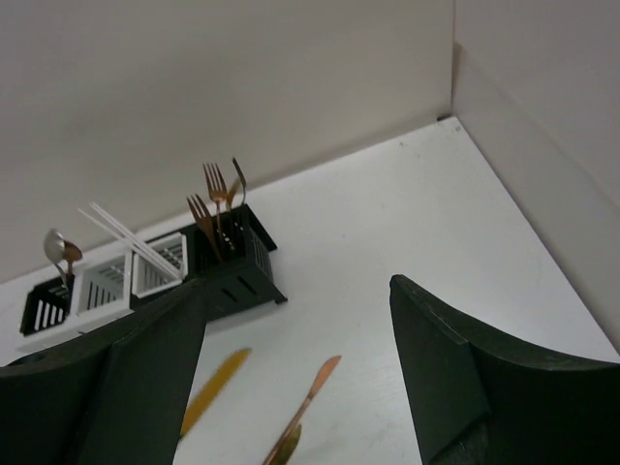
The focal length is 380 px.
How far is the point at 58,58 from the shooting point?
19.24 inches

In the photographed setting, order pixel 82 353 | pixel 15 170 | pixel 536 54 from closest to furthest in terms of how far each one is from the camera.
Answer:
pixel 82 353 → pixel 536 54 → pixel 15 170

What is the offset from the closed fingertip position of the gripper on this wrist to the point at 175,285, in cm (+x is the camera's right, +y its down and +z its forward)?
(-17.7, 4.8, 36.1)

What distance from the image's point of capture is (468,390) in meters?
0.075

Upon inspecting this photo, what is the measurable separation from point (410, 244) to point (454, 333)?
0.516m

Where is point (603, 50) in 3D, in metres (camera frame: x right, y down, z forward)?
(0.260, -0.165, 0.338)

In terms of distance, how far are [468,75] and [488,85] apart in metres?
0.062

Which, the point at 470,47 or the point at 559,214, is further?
the point at 470,47

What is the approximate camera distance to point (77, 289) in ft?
1.821

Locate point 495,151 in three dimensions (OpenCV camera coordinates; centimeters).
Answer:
(28.9, -13.2, 59.9)

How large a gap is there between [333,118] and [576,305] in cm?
45.9

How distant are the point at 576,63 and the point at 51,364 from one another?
47.4cm

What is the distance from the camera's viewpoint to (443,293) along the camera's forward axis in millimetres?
537

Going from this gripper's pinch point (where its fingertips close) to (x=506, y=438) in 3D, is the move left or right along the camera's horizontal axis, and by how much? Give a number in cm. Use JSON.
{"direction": "right", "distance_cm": 3.8}

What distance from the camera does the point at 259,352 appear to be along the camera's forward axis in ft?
1.859

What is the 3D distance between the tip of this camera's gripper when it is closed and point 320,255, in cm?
47.6

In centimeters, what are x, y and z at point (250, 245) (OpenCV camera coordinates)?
(-8.2, 1.4, 51.0)

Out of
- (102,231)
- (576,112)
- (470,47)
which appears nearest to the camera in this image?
(576,112)

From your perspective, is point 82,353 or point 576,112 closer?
point 82,353

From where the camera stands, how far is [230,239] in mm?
566

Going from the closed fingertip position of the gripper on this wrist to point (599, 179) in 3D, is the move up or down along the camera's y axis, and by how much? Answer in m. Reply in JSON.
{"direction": "up", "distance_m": 0.078}

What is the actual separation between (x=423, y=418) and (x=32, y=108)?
2.104 ft

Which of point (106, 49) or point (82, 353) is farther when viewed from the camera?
point (106, 49)

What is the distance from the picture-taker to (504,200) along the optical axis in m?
0.585

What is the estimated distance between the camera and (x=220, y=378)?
22.13 inches

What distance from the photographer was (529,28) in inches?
16.64

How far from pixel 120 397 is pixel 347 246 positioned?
54.6cm
